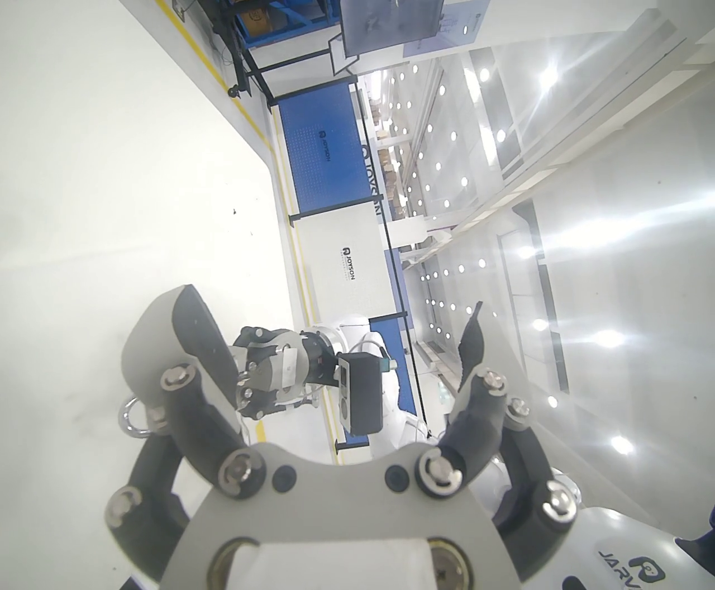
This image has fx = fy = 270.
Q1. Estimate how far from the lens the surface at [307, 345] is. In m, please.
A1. 0.31

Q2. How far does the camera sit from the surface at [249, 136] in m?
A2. 2.35

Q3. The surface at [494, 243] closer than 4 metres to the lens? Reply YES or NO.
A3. NO

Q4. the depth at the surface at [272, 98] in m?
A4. 2.71

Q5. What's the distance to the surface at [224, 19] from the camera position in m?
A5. 1.61

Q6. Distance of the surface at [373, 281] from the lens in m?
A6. 3.21

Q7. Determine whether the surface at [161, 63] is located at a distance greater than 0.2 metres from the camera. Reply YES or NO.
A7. YES

